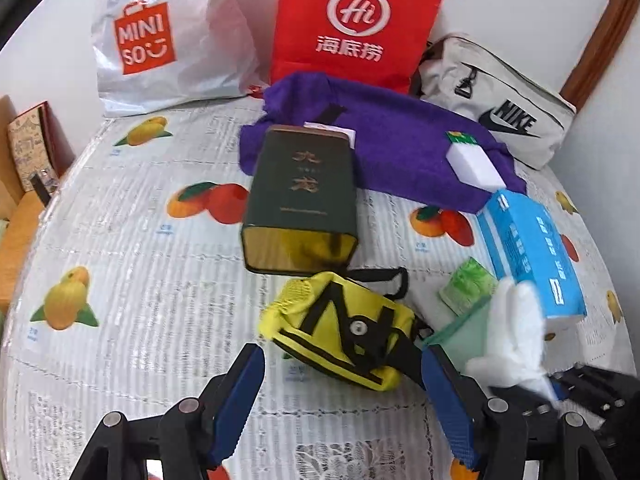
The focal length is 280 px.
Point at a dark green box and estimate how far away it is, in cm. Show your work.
Pixel: (301, 194)
Opposite edges: (248, 198), (356, 205)
Span in the image = √((356 - 248)² + (205 - 198)²) = 108 px
Physical span ≈ 7.5 cm
Distance from the camera = focal length × physical span / span in the image = 280 × 7.5 / 108 = 19.4 cm
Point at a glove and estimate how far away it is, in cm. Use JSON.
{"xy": [514, 338], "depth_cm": 16.2}
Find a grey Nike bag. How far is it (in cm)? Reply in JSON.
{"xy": [501, 102], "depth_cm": 37.0}
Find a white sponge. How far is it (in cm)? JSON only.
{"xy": [474, 165], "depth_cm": 31.6}
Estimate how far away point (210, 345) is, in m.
0.18
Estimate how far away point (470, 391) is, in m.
0.08
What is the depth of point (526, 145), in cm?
41.9
